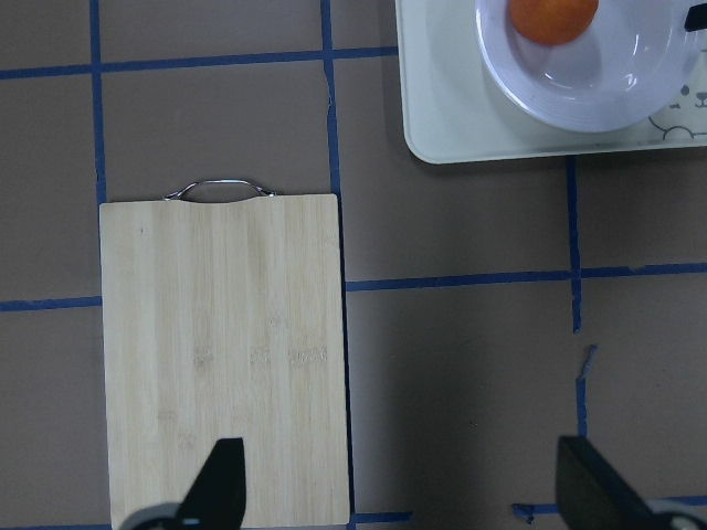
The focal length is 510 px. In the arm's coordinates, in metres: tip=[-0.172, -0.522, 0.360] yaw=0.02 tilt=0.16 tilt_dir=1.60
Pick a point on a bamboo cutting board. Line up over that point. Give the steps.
Bamboo cutting board: at (224, 336)
Where the gripper would land: (373, 338)
Offset right in the picture ≈ -0.151 m
Offset up in the picture ≈ 0.006 m
Picture right, in the arm's axes = (cos(yaw), sin(yaw)) = (cos(0.02), sin(0.02)) = (1.000, 0.020)
Picture up, in the arm's axes = (-sin(yaw), cos(yaw)) = (-0.020, 1.000)
Move = offset right * picture right + offset up * picture up = -0.151 * (1.000, 0.020) + 0.006 * (-0.020, 1.000) = (-0.151, 0.003) m
Target = tip + move = (-0.172, -0.522) + (-0.151, 0.003) = (-0.323, -0.519) m
Length of the move = sqrt((-0.151)^2 + 0.003^2) = 0.151 m
Lined up to begin with (within 0.02 m)? 0.151 >= 0.02, so no
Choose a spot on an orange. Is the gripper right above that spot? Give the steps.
Orange: at (550, 22)
Where the gripper would land: (373, 338)
Offset right in the picture ≈ 0.168 m
Offset up in the picture ≈ 0.290 m
Picture right, in the arm's axes = (cos(yaw), sin(yaw)) = (cos(0.02), sin(0.02)) = (1.000, 0.020)
Picture up, in the arm's axes = (-sin(yaw), cos(yaw)) = (-0.020, 1.000)
Move = offset right * picture right + offset up * picture up = 0.168 * (1.000, 0.020) + 0.290 * (-0.020, 1.000) = (0.162, 0.293) m
Target = tip + move = (-0.172, -0.522) + (0.162, 0.293) = (-0.010, -0.229) m
Length of the move = sqrt(0.162^2 + 0.293^2) = 0.335 m
Lined up (within 0.02 m)? 0.335 >= 0.02, so no
